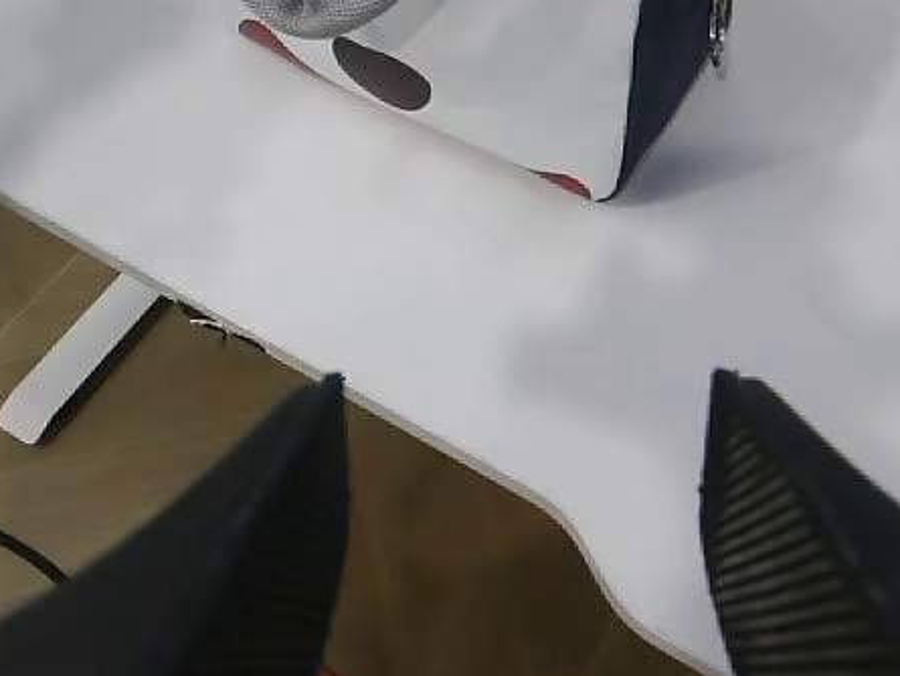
In the direction the fingers point, how far is the lunch bag at <551, 53> ahead of the jaws?
[A] 193 millimetres [B] 312 millimetres
=> [B] 312 millimetres
Would the tool's pointing direction hit within 15 millimetres of the lunch bag at <551, 53>?
[A] No [B] Yes
=> [A] No
